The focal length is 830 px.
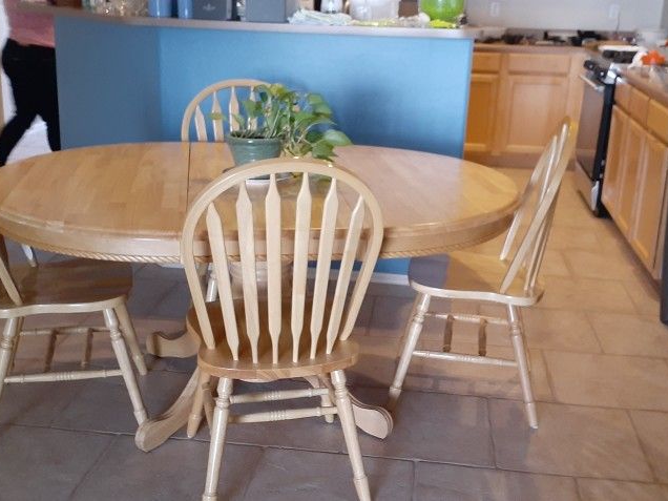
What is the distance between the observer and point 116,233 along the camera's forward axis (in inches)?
66.0

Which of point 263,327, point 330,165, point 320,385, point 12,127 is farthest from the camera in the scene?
point 12,127

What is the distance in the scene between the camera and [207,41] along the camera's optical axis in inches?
123

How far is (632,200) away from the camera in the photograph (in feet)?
12.2

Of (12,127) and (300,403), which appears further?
(12,127)

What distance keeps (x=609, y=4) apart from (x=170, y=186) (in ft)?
15.3

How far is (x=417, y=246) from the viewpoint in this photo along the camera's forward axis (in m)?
1.78

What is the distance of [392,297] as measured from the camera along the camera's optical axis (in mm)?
3207

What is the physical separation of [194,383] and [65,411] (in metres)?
0.40

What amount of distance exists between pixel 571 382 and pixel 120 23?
210cm

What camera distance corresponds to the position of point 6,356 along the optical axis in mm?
2079

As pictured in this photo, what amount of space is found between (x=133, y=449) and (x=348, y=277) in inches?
32.3

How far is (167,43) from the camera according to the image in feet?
10.3

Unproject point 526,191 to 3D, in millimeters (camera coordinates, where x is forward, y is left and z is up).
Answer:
(2257, -526, 161)

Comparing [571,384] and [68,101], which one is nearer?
[571,384]

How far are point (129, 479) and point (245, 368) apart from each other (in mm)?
499

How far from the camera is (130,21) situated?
3.09m

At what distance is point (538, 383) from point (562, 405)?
0.14 m

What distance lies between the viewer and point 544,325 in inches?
118

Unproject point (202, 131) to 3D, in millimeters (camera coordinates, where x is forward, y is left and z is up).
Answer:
(2773, 443, 399)

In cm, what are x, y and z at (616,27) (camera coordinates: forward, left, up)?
(581, -198, 157)

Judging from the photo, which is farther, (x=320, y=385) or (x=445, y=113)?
(x=445, y=113)

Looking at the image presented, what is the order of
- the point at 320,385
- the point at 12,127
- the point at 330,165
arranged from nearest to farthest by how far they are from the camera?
the point at 330,165 < the point at 320,385 < the point at 12,127
